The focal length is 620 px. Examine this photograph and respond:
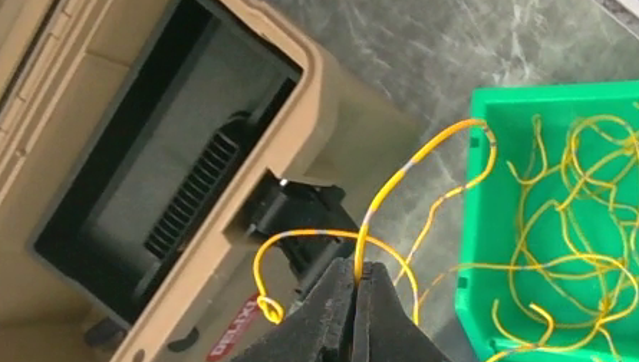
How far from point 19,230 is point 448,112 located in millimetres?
386

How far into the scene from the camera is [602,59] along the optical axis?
423mm

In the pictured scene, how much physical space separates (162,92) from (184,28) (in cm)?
6.4

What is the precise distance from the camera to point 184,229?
1.718 ft

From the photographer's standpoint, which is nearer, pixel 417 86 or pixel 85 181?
pixel 417 86

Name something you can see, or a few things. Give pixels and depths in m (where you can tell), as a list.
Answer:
- thin yellow wire (394, 181)
- green plastic bin (567, 91): 0.357 m

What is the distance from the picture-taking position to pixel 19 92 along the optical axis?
0.516 m

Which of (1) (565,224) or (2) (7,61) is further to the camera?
(2) (7,61)

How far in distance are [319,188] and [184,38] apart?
215mm

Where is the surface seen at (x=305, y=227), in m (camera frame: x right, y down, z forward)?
(-0.008, 0.029, 0.391)

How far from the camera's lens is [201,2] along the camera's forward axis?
496mm

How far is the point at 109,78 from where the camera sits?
527 millimetres

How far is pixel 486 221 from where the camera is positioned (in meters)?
0.388

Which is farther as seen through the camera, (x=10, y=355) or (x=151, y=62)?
(x=10, y=355)

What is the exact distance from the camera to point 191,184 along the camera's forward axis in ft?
1.716

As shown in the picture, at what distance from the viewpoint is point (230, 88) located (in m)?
0.544

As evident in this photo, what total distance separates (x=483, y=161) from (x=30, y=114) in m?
0.357

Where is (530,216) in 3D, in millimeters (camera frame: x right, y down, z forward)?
(149, 25, 425)
